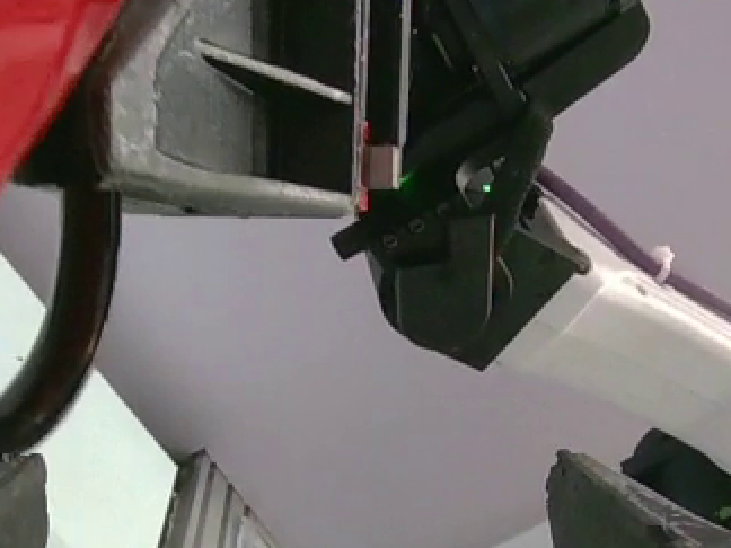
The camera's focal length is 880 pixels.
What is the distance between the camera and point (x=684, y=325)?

roughly 36.5 cm

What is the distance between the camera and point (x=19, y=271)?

roughly 70.6 cm

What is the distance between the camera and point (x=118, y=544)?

roughly 61.2 cm

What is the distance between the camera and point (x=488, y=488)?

roughly 85.4 cm

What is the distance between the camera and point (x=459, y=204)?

roughly 29.3 cm

